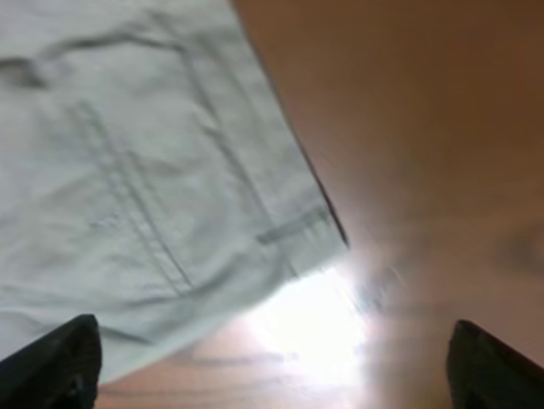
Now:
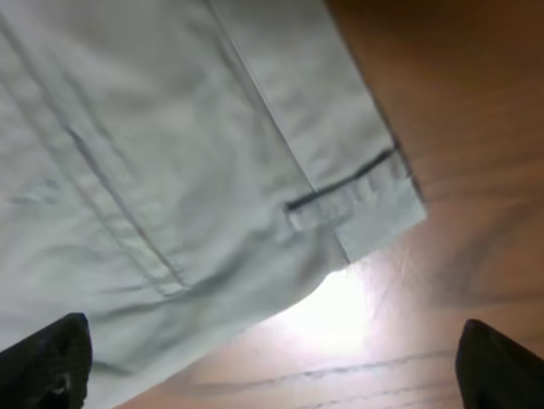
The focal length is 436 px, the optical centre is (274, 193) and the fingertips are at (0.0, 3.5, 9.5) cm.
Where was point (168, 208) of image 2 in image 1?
[185, 235]
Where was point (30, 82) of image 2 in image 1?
[108, 155]
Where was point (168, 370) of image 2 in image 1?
[177, 343]
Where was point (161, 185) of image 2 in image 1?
[182, 221]
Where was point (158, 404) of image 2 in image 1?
[169, 370]
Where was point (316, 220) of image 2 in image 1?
[276, 248]
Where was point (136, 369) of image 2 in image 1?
[155, 340]
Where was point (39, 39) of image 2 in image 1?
[117, 130]
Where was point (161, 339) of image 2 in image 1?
[174, 321]
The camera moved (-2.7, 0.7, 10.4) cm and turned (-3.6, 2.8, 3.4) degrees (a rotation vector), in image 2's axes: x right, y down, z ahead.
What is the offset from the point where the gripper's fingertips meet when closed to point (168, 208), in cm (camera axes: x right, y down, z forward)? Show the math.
Match in image 1: (185, 235)
Lens distortion: small
With the camera's turn undone = (185, 235) rotated by (3.6, -2.8, -3.4) degrees = (165, 214)
Shift in y = 214 − 208 = 6 px, too small to triangulate
Depth ≈ 18.2 cm
Right of the camera = (x − centre x) × depth ÷ focal length = (168 − 274) × 18.2 ÷ 436 = -4.4 cm
Down from the camera = (y − centre y) × depth ÷ focal length = (208 − 193) × 18.2 ÷ 436 = 0.6 cm
From the fingertips = (right, down, depth) − fingertips = (-4.4, 0.6, 18.2) − (0.0, 3.5, 9.5) = (-4.4, -2.9, 8.7) cm
If I closed now, would that point be between the fingertips? no
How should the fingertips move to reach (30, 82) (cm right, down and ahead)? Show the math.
Match in image 1: (108, 155)
Lens distortion: small
With the camera's turn undone = (108, 155) rotated by (3.6, -2.8, -3.4) degrees = (79, 137)
Shift in y = 137 − 82 = 55 px
Pixels from centre = 137 − 193 = -56 px
Depth = (focal length × move down − pixels from centre × move ahead) ÷ shift = (436 × 0.7 − (-56) × 10.4) ÷ 55 = (305.2 − (-582.4)) ÷ 55 = 887.6 ÷ 55 = 16.1 cm
Right of the camera = (x − centre x) × depth ÷ focal length = (30 − 274) × 16.1 ÷ 436 = -9.0 cm
Down from the camera = (y − centre y) × depth ÷ focal length = (82 − 193) × 16.1 ÷ 436 = -4.1 cm
From the fingertips = (right, down, depth) − fingertips = (-9.0, -4.1, 16.1) − (0.0, 3.5, 9.5) = (-9.0, -7.6, 6.6) cm
If I closed now, would that point be between the fingertips? no
